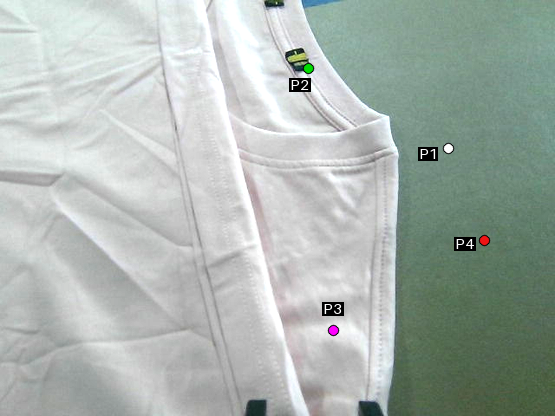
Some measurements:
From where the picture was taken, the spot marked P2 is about 9.3 in away.
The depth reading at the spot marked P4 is 7.7 in.
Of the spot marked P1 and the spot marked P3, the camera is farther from the spot marked P1.
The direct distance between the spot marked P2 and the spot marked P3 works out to 5.9 in.
